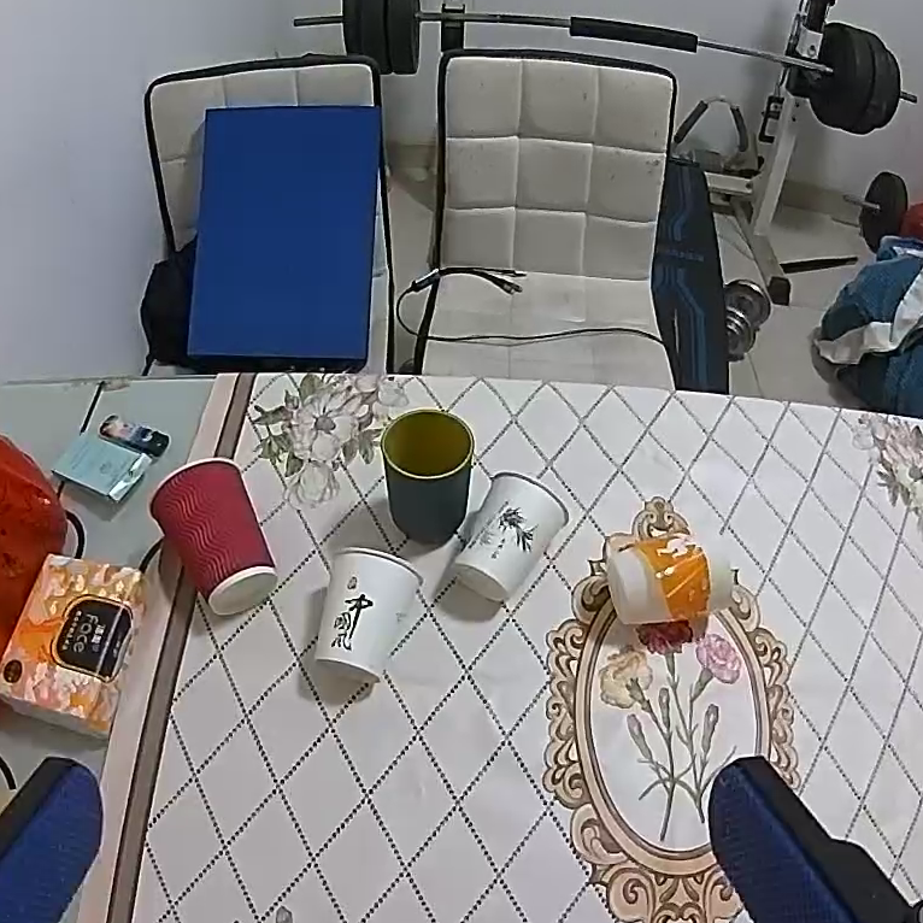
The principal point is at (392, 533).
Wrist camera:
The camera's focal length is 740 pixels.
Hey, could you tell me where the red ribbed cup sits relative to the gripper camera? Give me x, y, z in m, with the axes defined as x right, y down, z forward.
(-0.159, -0.024, 0.584)
